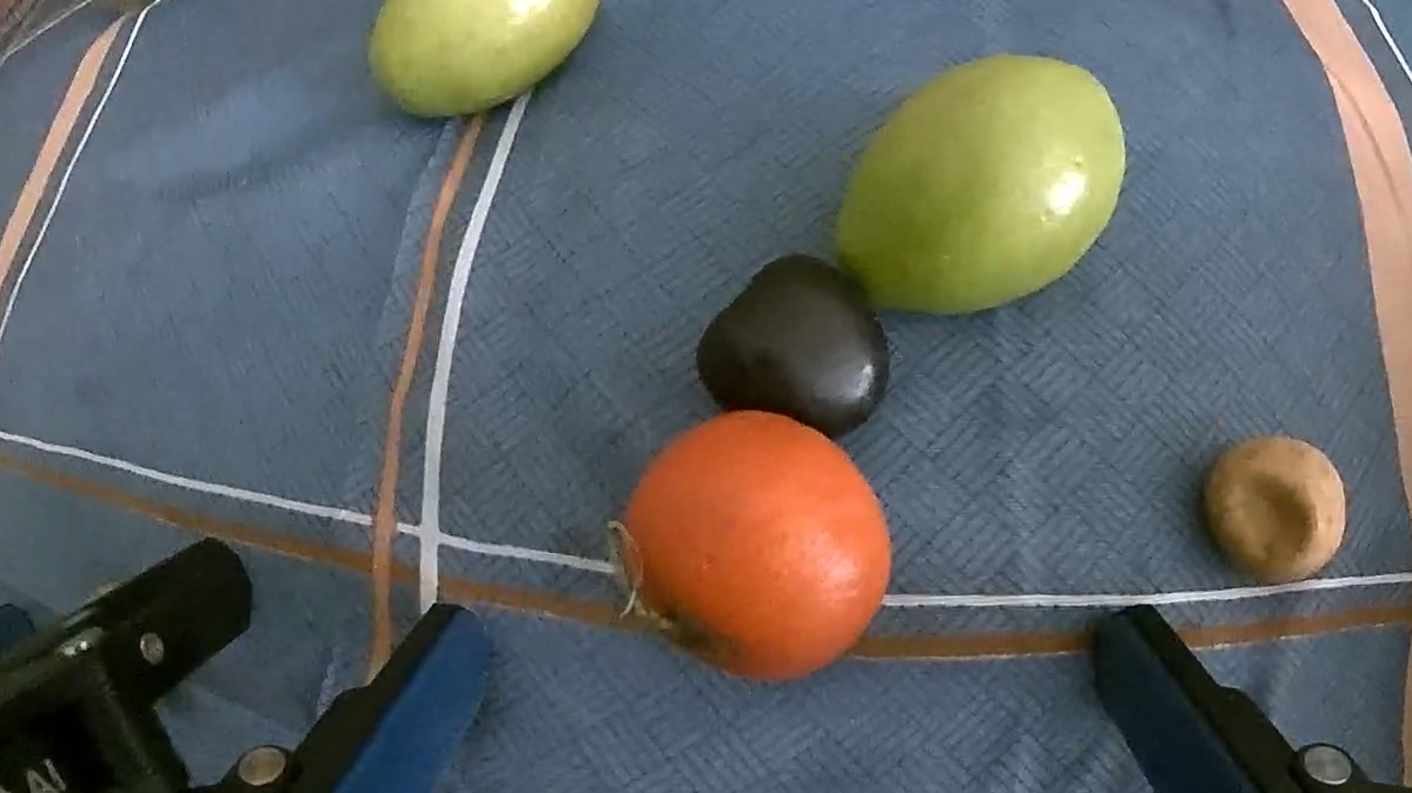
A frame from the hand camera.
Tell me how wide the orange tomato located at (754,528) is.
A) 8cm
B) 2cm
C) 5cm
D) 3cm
D)
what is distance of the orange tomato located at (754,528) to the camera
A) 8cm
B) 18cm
A)
